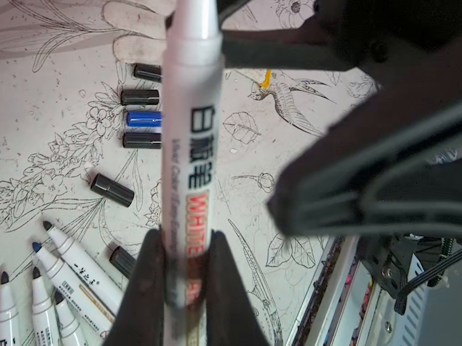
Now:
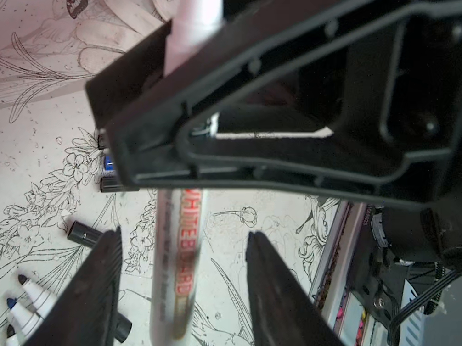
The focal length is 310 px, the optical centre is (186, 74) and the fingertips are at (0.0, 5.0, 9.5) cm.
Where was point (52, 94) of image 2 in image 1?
[75, 46]
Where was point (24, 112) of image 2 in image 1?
[47, 62]
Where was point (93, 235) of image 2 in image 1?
[116, 188]
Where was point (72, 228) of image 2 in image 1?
[95, 180]
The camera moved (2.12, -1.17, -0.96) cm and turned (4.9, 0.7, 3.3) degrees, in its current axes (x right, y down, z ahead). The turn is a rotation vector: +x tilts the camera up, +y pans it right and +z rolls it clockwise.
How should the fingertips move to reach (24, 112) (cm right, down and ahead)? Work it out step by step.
Same point in image 1: (47, 62)
Lens distortion: small
Corrected for the turn = (47, 62) rotated by (-4.9, -0.7, -3.3) degrees = (43, 97)
Shift in x = 43 − 24 = 19 px
Pixels from centre = 43 − 186 = -143 px
Depth = (focal length × move right − pixels from centre × move ahead) / shift = (310 × 2.12 − (-143) × (-0.96)) / 19 = (657.2 − 137.28) / 19 = 519.92 / 19 = 27.4 cm
Right of the camera ≈ -14.3 cm
Down from the camera ≈ 3.2 cm
Offset = (right, down, depth) − fingertips = (-14.3, 3.2, 27.4) − (0.0, 5.0, 9.5) = (-14.3, -1.8, 17.9) cm
If I closed now, would that point be between the fingertips? no
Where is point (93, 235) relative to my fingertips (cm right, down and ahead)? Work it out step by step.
Same point in image 1: (116, 188)
Lens distortion: small
Corrected for the turn = (116, 188) rotated by (-4.9, -0.7, -3.3) degrees = (117, 224)
Shift in x = 117 − 93 = 24 px
Pixels from centre = 117 − 186 = -69 px
Depth = (focal length × move right − pixels from centre × move ahead) / shift = (310 × 2.12 − (-69) × (-0.96)) / 24 = (657.2 − 66.24) / 24 = 590.96 / 24 = 24.6 cm
Right of the camera ≈ -7.3 cm
Down from the camera ≈ 12.0 cm
Offset = (right, down, depth) − fingertips = (-7.3, 12.0, 24.6) − (0.0, 5.0, 9.5) = (-7.3, 7.0, 15.1) cm
If I closed now, would that point be between the fingertips? no
